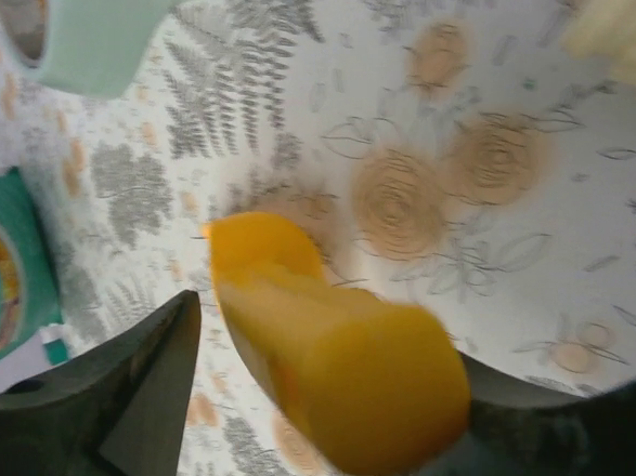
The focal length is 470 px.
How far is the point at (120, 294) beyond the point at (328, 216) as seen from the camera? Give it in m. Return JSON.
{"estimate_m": 0.209}
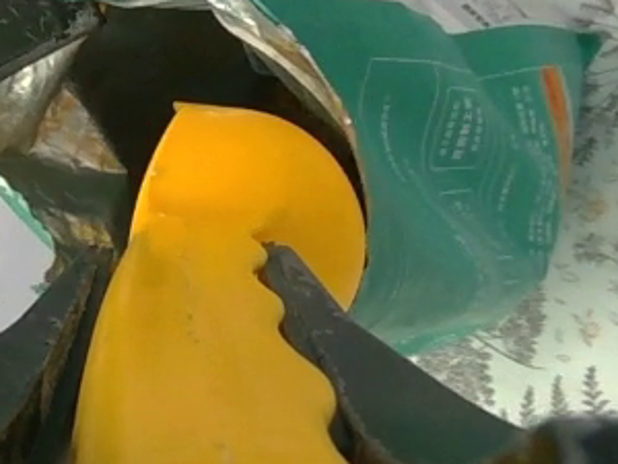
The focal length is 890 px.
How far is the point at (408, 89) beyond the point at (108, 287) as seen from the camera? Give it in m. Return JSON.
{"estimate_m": 0.168}
